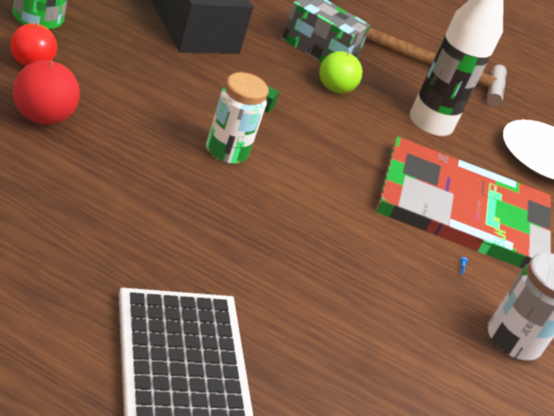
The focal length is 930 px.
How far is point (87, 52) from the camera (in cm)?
138.0
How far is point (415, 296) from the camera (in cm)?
117.7
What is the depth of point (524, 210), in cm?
135.1
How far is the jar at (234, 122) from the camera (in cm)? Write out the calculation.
Actual span: about 12.4 cm
Edge pixels: (222, 161), (251, 74)
Span in pixels = sqrt((251 - 222)^2 + (161 - 74)^2) = 92 px
Distance = focal length * actual span / span in pixels = 930 * 12.4 / 92 = 125.3 cm
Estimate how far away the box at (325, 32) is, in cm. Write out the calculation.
Actual span: about 13.2 cm
Edge pixels: (290, 12), (359, 51)
Span in pixels = sqrt((359 - 290)^2 + (51 - 12)^2) = 79 px
Distance = focal length * actual span / span in pixels = 930 * 13.2 / 79 = 155.4 cm
